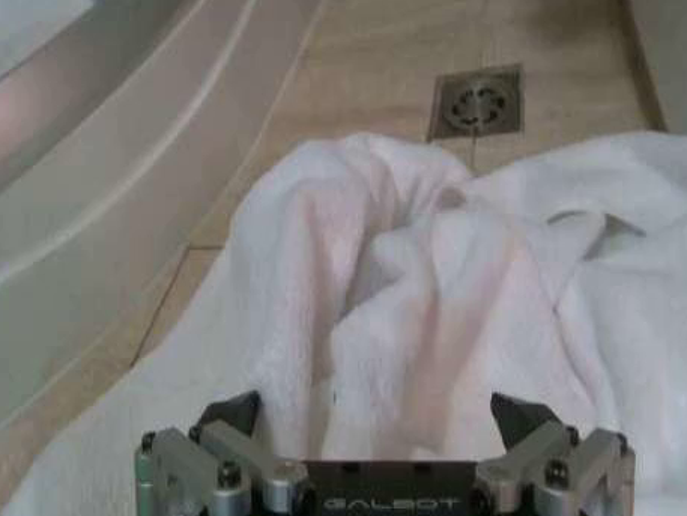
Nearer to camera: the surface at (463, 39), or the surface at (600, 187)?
the surface at (600, 187)

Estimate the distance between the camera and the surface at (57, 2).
83.0 cm

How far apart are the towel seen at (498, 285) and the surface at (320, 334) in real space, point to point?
13.1 cm

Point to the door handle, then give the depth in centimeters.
The camera can't see the door handle from here.

